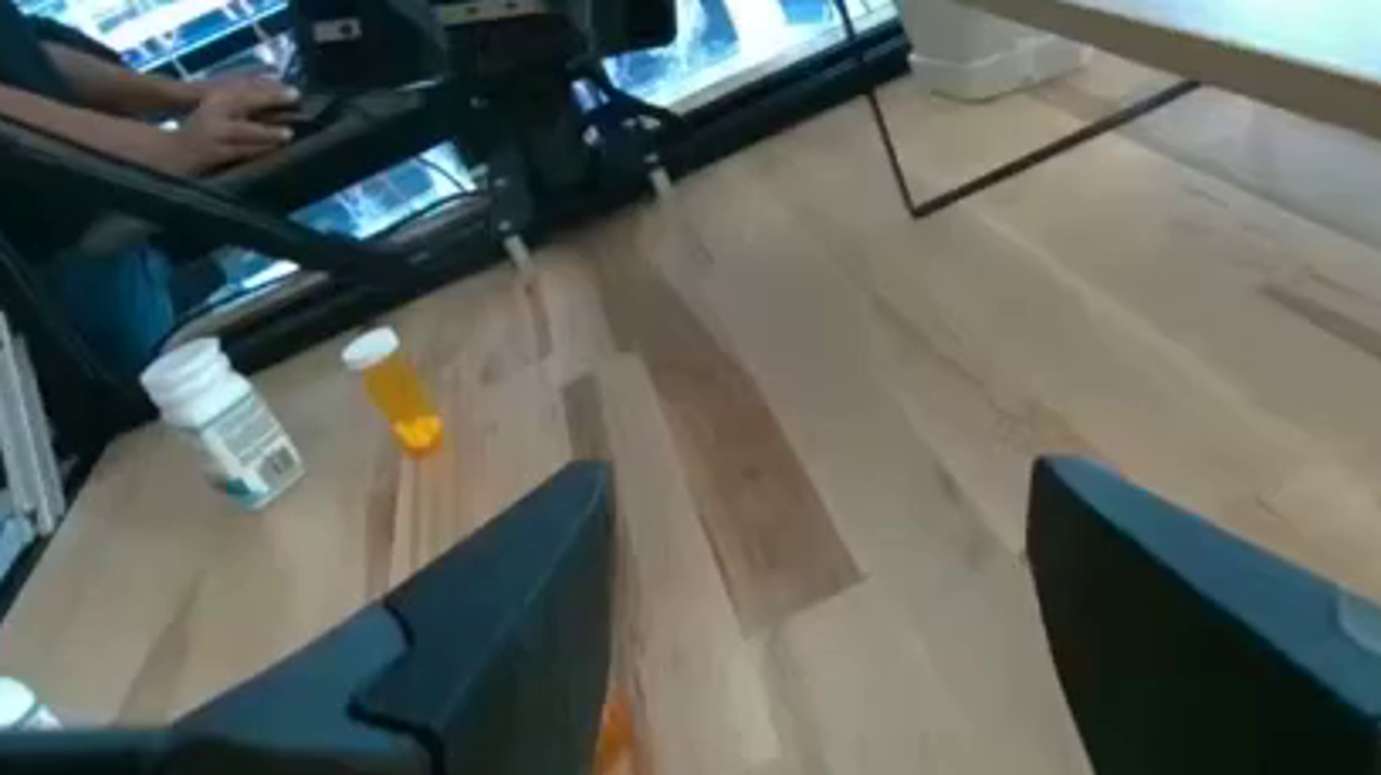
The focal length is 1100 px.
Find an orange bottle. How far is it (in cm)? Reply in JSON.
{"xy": [370, 357], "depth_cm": 53.0}
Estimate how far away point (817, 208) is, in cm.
61.8
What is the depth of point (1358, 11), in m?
0.220
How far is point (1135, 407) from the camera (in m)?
0.371
